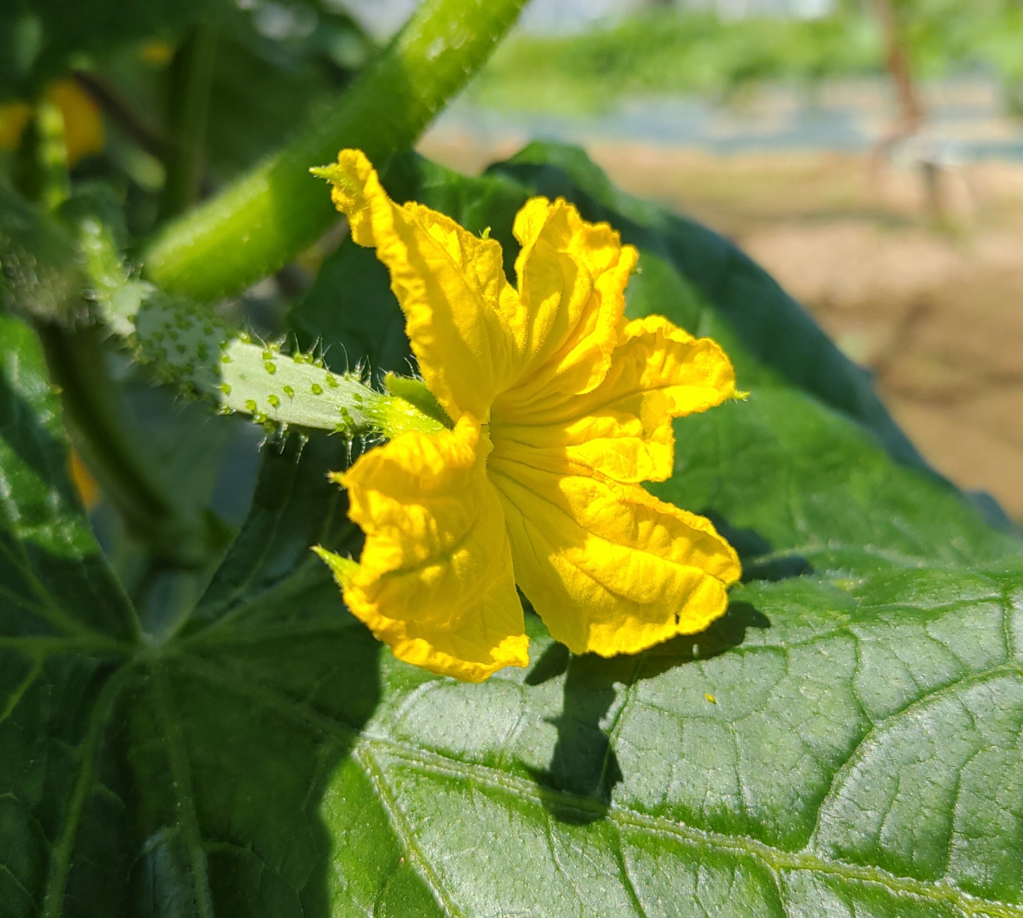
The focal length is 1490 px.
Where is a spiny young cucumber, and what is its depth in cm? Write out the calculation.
Position in the image: (239, 358)
Endpoints: (86, 272), (433, 432)
Size in pixels = √((433 − 86)² + (432 − 272)²) = 382 px
Actual size ≈ 3.7 cm
Depth = focal length × actual size / size in pixels = 1490 × 3.7 / 382 = 14.4 cm
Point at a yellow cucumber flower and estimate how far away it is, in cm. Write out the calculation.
Position in the image: (526, 448)
Endpoints: (489, 239), (571, 649)
Size in pixels = √((571 − 489)² + (649 − 239)²) = 418 px
Actual size ≈ 3.8 cm
Depth = focal length × actual size / size in pixels = 1490 × 3.8 / 418 = 13.5 cm
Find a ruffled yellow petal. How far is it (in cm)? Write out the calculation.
Position in the image: (436, 287)
Endpoints: (350, 150), (497, 389)
Size in pixels = √((497 − 350)² + (389 − 150)²) = 281 px
Actual size ≈ 2.4 cm
Depth = focal length × actual size / size in pixels = 1490 × 2.4 / 281 = 12.7 cm
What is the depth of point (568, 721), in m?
0.14
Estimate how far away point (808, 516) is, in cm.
17.6
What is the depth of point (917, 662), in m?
0.14
